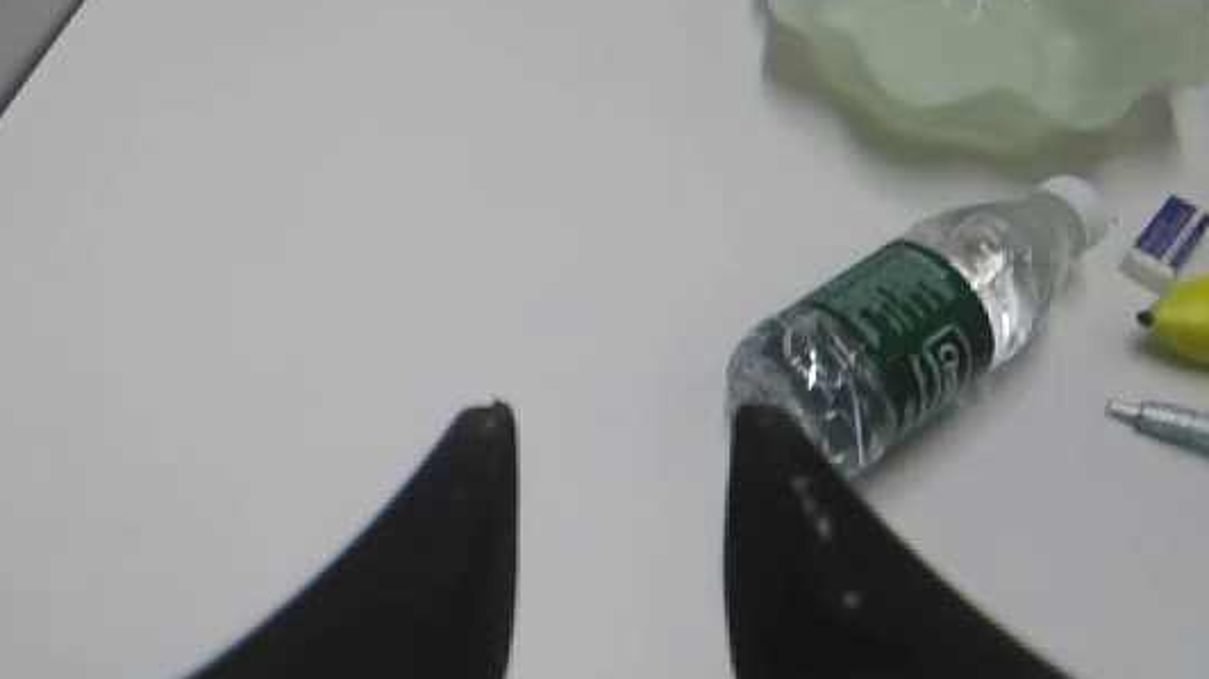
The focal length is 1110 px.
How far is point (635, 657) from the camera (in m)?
0.363
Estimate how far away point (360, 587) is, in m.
0.082
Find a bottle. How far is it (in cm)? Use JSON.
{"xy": [912, 328], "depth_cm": 37.5}
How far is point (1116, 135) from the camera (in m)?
0.556
